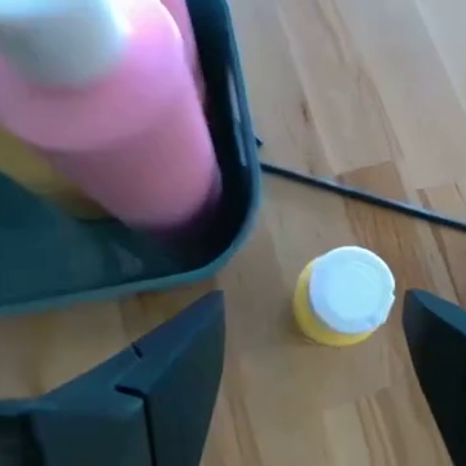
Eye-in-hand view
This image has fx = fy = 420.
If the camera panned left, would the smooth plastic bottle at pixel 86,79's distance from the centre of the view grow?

No

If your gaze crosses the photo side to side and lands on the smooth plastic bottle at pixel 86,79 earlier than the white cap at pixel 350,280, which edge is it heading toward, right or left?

Right

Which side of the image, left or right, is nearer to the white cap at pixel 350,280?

Right

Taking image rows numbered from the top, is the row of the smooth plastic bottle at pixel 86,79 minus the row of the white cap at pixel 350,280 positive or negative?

Negative

